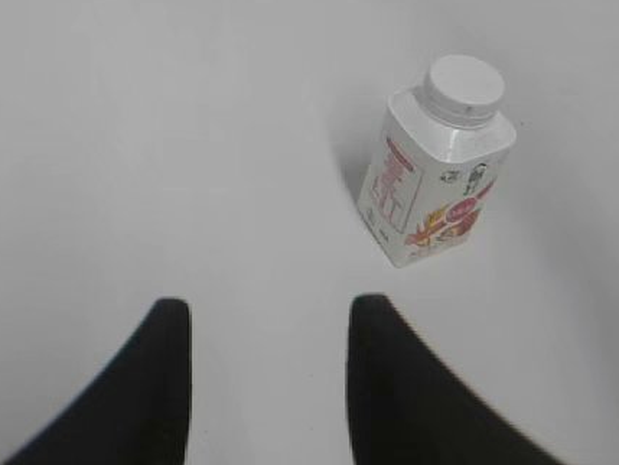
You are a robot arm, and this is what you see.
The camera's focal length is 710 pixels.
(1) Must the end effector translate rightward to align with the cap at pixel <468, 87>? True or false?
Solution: True
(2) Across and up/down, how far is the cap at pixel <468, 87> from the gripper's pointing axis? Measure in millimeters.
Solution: Right 101 mm; down 25 mm
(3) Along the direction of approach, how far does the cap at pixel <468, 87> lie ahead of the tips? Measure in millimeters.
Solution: 238 mm
